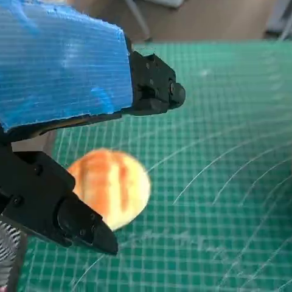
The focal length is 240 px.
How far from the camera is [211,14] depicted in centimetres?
149.8

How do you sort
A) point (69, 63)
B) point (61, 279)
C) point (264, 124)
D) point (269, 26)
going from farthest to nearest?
point (269, 26)
point (264, 124)
point (61, 279)
point (69, 63)

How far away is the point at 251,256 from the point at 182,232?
0.060m

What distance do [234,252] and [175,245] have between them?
0.052 metres

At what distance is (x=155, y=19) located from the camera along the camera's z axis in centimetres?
149.5

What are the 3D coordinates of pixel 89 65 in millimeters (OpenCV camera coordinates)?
(-16, -23, 67)

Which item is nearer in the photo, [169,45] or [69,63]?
[69,63]

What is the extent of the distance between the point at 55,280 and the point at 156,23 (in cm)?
155.5

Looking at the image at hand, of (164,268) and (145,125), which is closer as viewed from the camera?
(164,268)

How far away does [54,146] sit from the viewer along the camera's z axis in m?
0.270

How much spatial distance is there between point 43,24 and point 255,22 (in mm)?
1681

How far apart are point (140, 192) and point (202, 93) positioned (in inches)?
6.20

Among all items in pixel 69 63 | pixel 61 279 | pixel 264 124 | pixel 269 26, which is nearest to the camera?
pixel 69 63

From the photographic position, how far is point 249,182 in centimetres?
24.2

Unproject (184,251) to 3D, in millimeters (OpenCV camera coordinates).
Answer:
(33, 93, 210)

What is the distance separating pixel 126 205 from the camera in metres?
0.202

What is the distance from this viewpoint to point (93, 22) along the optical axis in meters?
0.067

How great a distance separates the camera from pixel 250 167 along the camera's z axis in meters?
0.251

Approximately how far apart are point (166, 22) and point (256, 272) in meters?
1.539

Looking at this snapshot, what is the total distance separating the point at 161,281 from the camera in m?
0.199

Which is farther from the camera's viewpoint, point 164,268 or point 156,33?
point 156,33

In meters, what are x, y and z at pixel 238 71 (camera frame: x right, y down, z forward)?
(0.122, -0.098, 0.321)

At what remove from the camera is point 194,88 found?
1.012 feet
